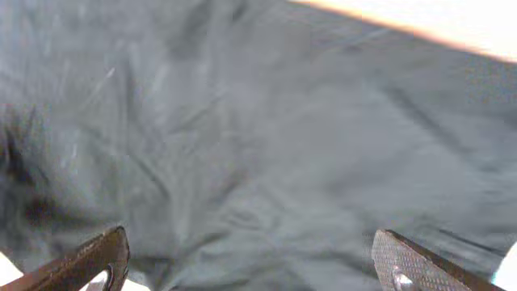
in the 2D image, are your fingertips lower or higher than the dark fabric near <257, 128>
Lower.
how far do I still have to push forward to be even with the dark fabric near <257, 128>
Roughly 13.1 centimeters.
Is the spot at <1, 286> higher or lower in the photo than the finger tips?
Lower.
